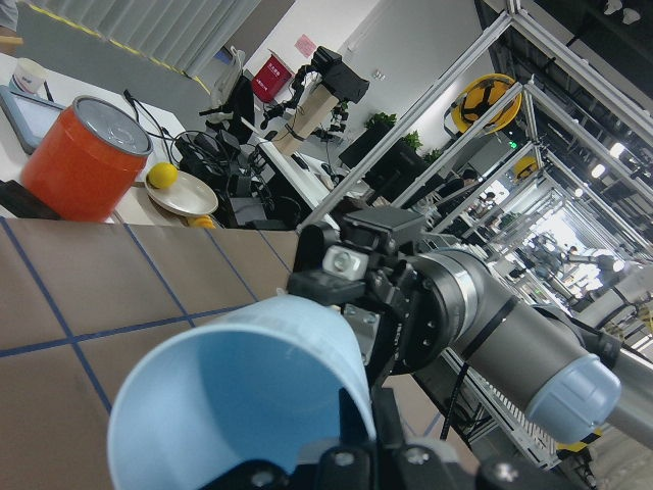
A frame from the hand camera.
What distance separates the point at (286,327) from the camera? It's about 15 centimetres away.
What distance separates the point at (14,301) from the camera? It's about 63 centimetres away.
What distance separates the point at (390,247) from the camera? It's about 24 centimetres away.
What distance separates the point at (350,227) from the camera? It's about 24 centimetres away.
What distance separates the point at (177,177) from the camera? It's about 124 centimetres away.
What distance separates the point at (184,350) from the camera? It's about 17 centimetres away.
